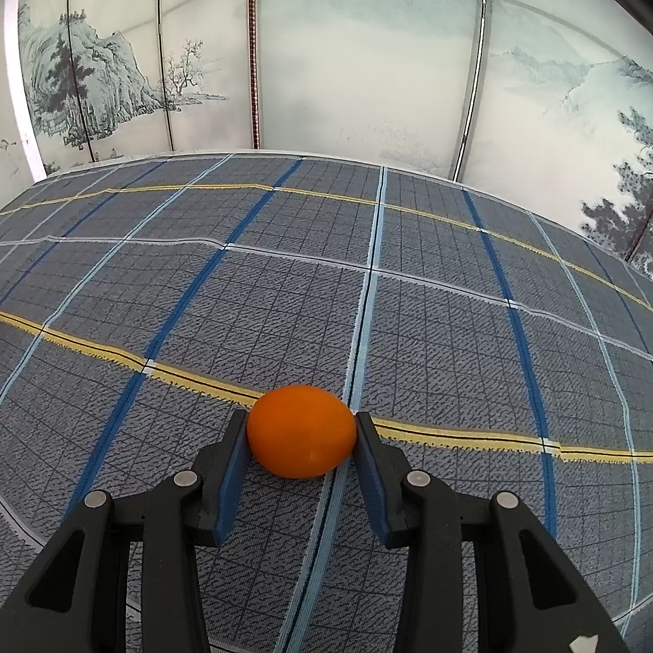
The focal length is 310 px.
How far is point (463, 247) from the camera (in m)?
0.22
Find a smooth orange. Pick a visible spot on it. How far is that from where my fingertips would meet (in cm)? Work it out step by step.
Where the fingertips would meet: pixel (301, 425), depth ≈ 12.9 cm
Smooth orange: pixel (301, 429), depth ≈ 9.8 cm
Forward = object depth − fingertip depth = 9.8 − 12.9 = -3.1 cm
Right of the fingertips ≈ 0.0 cm
Down from the fingertips ≈ -0.8 cm
Total distance = √(forward² + right² + down²) = √((-3.1)² + 0.0² + (-0.8)²) = 3.2 cm
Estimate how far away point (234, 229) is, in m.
0.23
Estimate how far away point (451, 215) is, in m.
0.26
